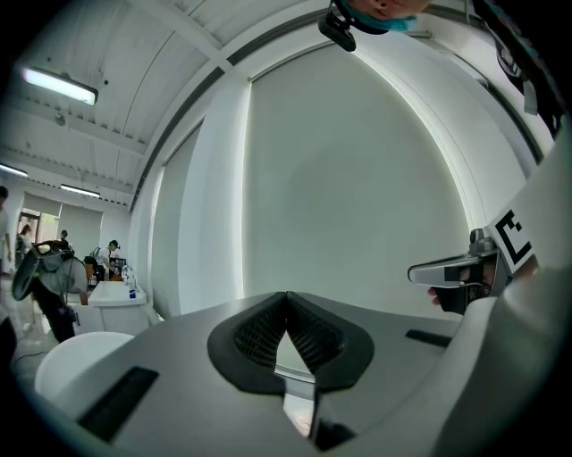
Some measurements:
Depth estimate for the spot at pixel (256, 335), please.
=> 2.8in
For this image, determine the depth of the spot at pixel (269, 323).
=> 3.3in
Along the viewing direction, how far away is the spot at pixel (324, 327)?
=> 2.5in
